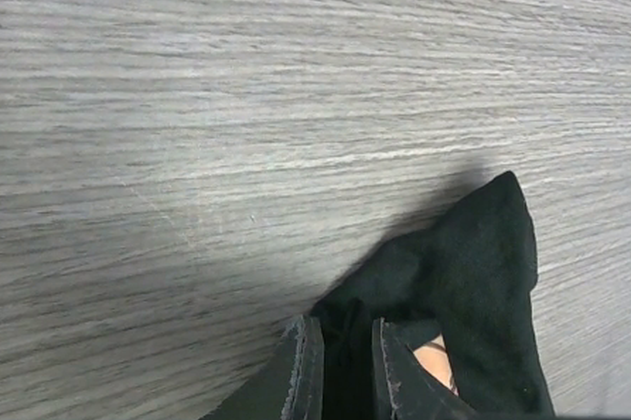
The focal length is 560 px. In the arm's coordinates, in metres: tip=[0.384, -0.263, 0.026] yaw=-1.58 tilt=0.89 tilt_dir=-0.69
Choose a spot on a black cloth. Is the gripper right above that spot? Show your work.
Black cloth: pixel (463, 273)
Spot straight below the gripper: (323, 323)
Offset right in the image ≈ 0.053 m
Offset up in the image ≈ 0.007 m
Image right, in the arm's axes = (cos(yaw), sin(yaw)) = (cos(-1.58), sin(-1.58)) = (-0.009, -1.000)
Image up, in the arm's axes = (-sin(yaw), cos(yaw)) = (1.000, -0.009)
Move = offset right × image right + offset up × image up = 0.053 × (-0.009, -1.000) + 0.007 × (1.000, -0.009) = (0.007, -0.053) m
New position = tip + move = (0.384, -0.263) + (0.007, -0.053) = (0.391, -0.316) m
Distance to move = √(0.007² + (-0.053)²) = 0.053 m
Lined up (within 0.02 m)? 0.053 ≥ 0.02, so no
